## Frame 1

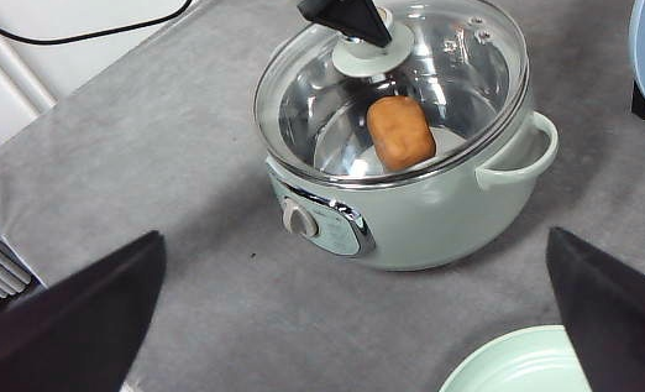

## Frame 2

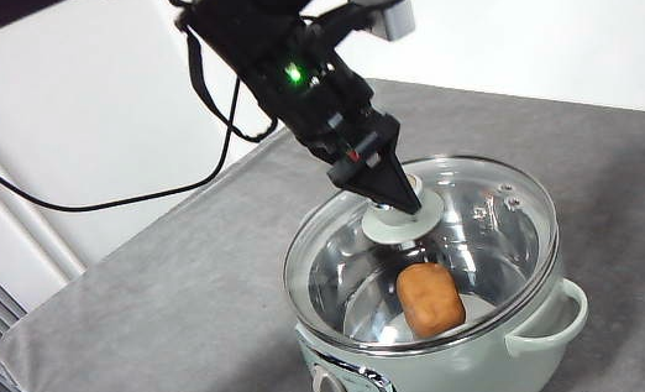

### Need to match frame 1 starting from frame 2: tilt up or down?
down

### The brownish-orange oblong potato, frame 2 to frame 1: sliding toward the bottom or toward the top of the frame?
toward the top

